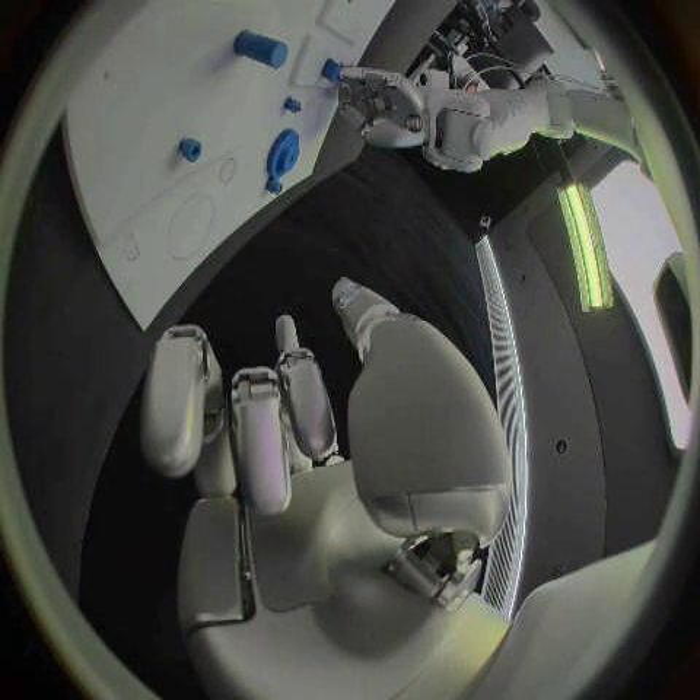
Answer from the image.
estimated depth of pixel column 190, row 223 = 15.2 cm
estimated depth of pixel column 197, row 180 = 12.6 cm
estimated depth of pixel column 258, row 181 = 22.3 cm
